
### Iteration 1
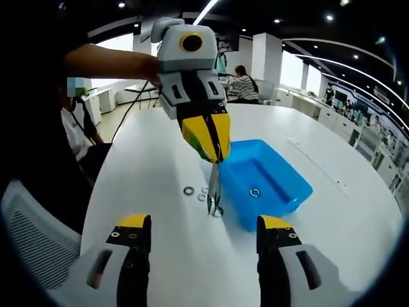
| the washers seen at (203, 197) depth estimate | 220 mm |

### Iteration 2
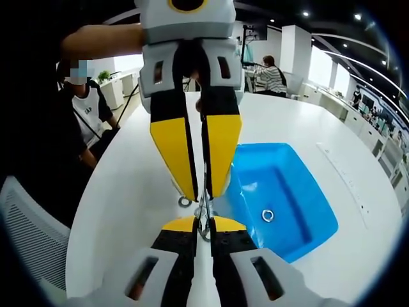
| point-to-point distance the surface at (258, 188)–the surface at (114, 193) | 237 mm |

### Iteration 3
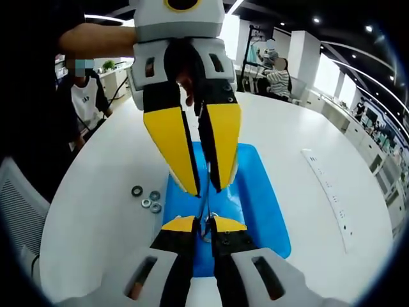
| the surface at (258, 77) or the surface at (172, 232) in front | the surface at (172, 232) |

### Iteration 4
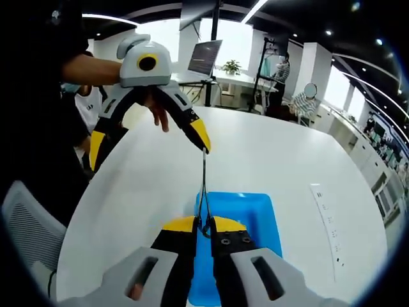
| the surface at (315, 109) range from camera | 1478 mm |
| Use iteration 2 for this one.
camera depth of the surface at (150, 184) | 203 mm |

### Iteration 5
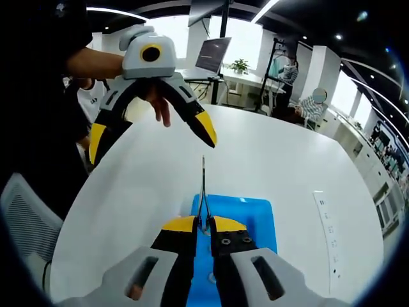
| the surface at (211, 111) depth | 551 mm |
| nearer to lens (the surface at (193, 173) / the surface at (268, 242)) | the surface at (268, 242) |
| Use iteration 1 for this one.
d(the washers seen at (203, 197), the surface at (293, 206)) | 142 mm |
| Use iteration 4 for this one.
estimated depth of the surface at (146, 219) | 203 mm |
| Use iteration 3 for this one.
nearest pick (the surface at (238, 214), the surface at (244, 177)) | the surface at (238, 214) |
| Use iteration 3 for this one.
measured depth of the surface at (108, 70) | 2217 mm |
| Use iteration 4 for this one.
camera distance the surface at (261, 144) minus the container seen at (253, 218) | 201 mm |
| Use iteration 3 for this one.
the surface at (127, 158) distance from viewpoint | 230 mm |
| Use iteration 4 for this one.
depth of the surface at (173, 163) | 317 mm |
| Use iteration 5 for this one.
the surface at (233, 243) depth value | 68 mm |
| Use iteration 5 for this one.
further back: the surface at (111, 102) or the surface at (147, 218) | the surface at (147, 218) |
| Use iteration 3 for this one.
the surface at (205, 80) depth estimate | 80 mm |
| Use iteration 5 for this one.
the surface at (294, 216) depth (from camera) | 223 mm |
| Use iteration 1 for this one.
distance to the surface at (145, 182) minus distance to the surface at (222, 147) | 113 mm |
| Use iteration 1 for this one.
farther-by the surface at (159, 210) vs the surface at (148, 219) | 104 mm |
